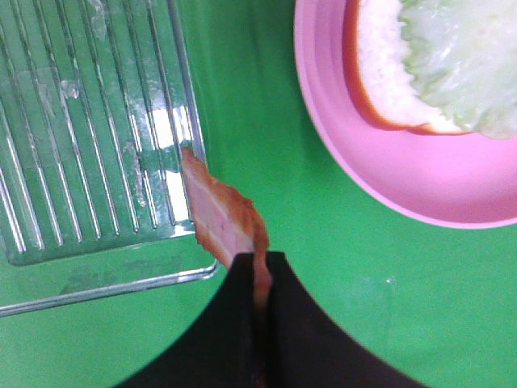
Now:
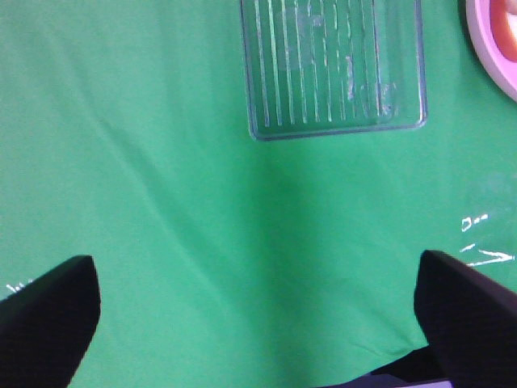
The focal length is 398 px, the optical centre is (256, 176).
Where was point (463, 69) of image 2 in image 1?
[309, 144]
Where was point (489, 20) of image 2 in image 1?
[340, 73]
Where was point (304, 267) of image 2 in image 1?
out of view
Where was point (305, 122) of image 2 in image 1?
[80, 239]
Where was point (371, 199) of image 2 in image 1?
hidden
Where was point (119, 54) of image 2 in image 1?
out of view
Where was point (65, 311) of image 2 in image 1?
on the gripper
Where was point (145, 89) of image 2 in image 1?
out of view
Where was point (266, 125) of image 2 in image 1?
[22, 250]
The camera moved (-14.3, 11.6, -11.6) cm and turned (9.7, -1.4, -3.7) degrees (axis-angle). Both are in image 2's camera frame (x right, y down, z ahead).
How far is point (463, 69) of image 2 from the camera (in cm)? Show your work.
In image 1: (309, 144)
Lens distortion: small
Corrected for the turn = (309, 144) rotated by (-9.7, 1.4, 3.7) degrees = (319, 215)
Parallax in y = 215 − 69 = 146 px
Pixels from centre = 215 − 176 = 39 px
Depth = (focal length × move down − pixels from centre × move ahead) / parallax = (398 × 11.6 − 39 × (-11.6)) / 146 = (4616.8 − (-452.4)) / 146 = 5069.2 / 146 = 34.7 cm
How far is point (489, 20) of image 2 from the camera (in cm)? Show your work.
In image 1: (340, 73)
Lens distortion: small
Corrected for the turn = (340, 73) rotated by (-9.7, 1.4, 3.7) degrees = (352, 148)
Parallax in x = 352 − 489 = -137 px
Pixels from centre = 352 − 256 = 96 px
Depth = (focal length × move right − pixels from centre × move ahead) / parallax = (398 × (-14.3) − 96 × (-11.6)) / (-137) = (-5691.4 − (-1113.6)) / (-137) = -4577.8 / (-137) = 33.4 cm
